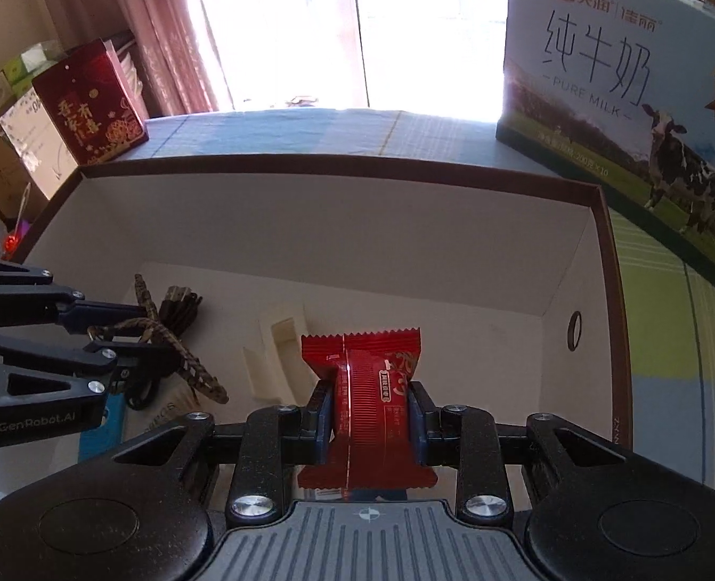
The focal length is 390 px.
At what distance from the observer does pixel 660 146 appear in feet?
0.725

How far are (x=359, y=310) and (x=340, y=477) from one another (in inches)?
6.18

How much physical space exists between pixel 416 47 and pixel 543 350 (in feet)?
4.561

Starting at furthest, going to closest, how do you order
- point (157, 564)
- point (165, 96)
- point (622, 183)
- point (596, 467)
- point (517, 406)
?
point (165, 96)
point (622, 183)
point (517, 406)
point (596, 467)
point (157, 564)

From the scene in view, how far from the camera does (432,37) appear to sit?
121.2 centimetres

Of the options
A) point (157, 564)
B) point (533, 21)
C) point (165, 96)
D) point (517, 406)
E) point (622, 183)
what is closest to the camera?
point (157, 564)

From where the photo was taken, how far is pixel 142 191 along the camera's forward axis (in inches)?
9.38

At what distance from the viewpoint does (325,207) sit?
8.33 inches

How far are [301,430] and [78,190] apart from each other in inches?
10.48

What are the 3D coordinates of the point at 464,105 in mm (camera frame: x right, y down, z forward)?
(421, -739, 1428)

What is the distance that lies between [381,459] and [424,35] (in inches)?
58.36

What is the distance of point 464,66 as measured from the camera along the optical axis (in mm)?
1281

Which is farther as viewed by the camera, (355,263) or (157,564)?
(355,263)

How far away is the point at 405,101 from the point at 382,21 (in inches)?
14.29

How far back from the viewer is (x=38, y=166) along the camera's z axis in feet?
2.546

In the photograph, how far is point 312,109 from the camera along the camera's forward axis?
0.436m

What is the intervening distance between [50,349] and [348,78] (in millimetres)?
1549

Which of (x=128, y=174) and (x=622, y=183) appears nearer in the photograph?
(x=128, y=174)

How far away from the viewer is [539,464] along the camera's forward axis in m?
0.072

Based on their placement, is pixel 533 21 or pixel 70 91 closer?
pixel 533 21

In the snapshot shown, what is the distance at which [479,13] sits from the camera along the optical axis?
1.085 m

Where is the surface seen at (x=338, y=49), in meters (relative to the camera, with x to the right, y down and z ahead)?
(-0.079, -0.907, 1.302)

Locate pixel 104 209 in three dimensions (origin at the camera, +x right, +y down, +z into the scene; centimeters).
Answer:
(-20.2, -6.5, 26.6)
